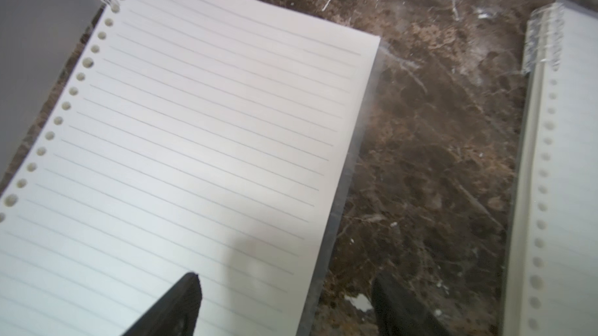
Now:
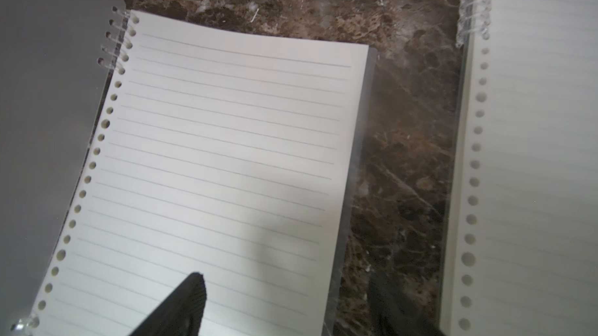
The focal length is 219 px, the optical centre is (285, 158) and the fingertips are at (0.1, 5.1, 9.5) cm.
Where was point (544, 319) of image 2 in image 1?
out of view
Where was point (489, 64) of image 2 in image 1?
[557, 96]
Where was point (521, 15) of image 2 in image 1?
[588, 53]
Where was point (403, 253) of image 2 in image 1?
[474, 271]
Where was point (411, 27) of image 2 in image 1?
[485, 47]
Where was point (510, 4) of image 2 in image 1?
[579, 42]
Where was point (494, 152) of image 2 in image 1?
[562, 180]
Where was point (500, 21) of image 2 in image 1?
[570, 55]
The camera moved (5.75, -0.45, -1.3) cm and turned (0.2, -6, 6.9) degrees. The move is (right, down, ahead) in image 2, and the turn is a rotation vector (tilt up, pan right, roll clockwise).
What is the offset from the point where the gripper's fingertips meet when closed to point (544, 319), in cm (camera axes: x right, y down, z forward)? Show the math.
Match in image 1: out of view, so can't triangulate
Depth by eye ≈ 10.3 cm
Right of the camera ≈ 12.2 cm
Down from the camera ≈ 7.1 cm
From the fingertips = (right, down, depth) - fingertips = (12.2, 7.1, 10.3) - (0.1, 5.1, 9.5) = (12.1, 2.0, 0.8) cm
Between the fingers? no
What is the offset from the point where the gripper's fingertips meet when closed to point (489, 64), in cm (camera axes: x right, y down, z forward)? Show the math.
Match in image 1: (557, 96)
Lens distortion: small
Without the rotation = (557, 96) rotated by (-0.2, 6, -6.9) degrees = (612, 49)
Disparity in x = 612 - 489 = 123 px
Pixels from centre = 612 - 285 = 327 px
Depth = (focal length × move right - pixels from centre × move ahead) / disparity = (219 × 5.75 - 327 × (-1.3)) / 123 = (1259.25 - (-425.1)) / 123 = 1684.35 / 123 = 13.7 cm
Right of the camera ≈ 12.8 cm
Down from the camera ≈ -5.5 cm
From the fingertips = (right, down, depth) - fingertips = (12.8, -5.5, 13.7) - (0.1, 5.1, 9.5) = (12.7, -10.6, 4.2) cm
Between the fingers? no
